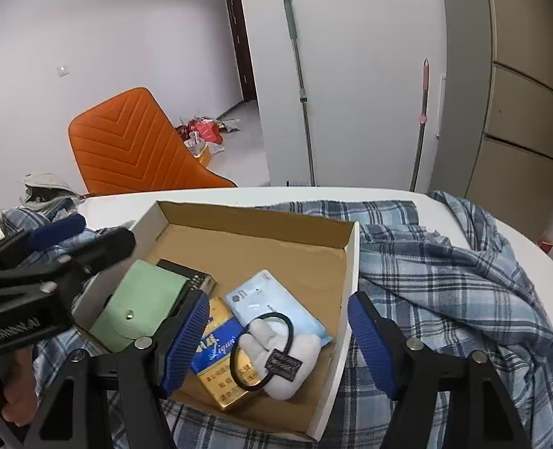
From the camera, how far is the spot at pixel column 306, row 135?
122.7 cm from the camera.
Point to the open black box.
I can't answer that: there isn't an open black box in the photo.
Where in the image can you see the blue plaid cloth?
column 437, row 283
Find the green snap pouch. Give the pixel, then the depth in centimeters.
column 136, row 303, 18.8 cm
